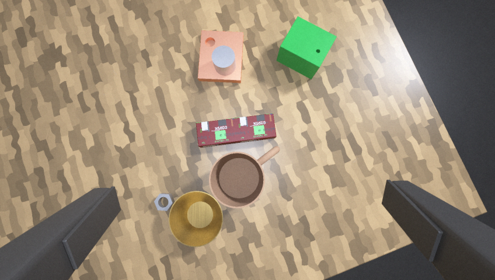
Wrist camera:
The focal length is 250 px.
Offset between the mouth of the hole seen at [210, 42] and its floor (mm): 9
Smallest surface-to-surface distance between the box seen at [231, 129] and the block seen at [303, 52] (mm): 90
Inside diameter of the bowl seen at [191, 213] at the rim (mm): 78
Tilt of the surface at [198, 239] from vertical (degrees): 29
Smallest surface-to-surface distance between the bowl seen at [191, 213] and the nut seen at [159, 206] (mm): 16
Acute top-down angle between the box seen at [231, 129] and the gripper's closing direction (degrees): 6
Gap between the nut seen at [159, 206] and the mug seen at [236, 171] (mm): 77
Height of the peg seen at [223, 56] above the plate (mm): 33
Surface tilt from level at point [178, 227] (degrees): 61
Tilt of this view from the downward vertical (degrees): 7
